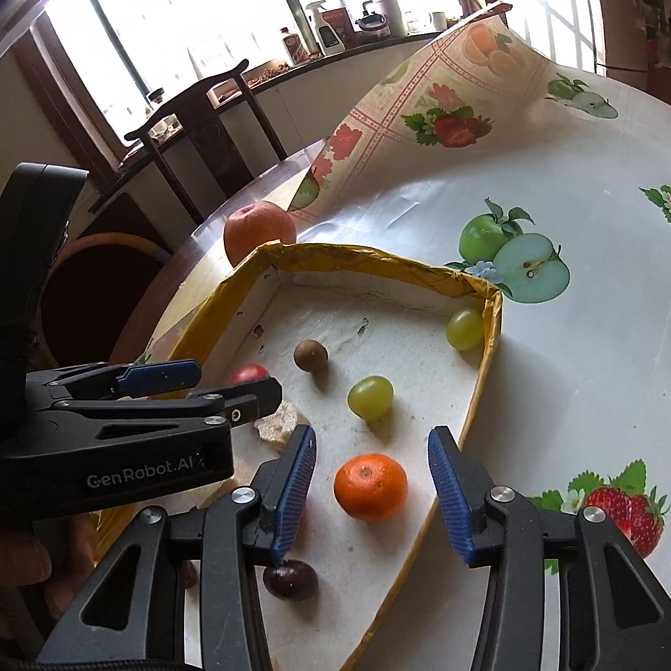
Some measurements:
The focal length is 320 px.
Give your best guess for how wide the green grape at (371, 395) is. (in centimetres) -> Roughly 2.6 cm
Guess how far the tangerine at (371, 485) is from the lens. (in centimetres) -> Roughly 13.8 cm
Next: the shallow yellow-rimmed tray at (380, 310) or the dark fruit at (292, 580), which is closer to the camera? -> The dark fruit
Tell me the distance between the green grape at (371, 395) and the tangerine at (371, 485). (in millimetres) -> Roughly 52 mm
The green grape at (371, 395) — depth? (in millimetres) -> Roughly 175 mm
